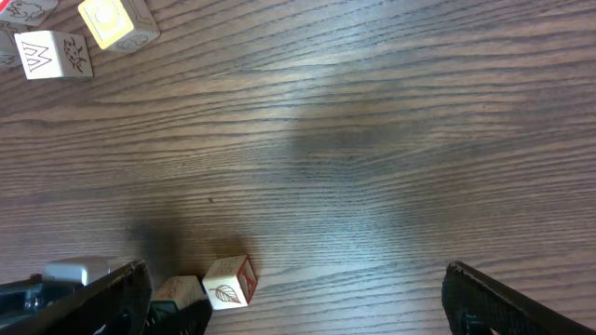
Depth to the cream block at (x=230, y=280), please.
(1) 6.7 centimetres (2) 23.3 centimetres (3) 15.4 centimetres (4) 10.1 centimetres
(2) 23.3 centimetres
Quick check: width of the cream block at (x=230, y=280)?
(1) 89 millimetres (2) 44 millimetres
(2) 44 millimetres
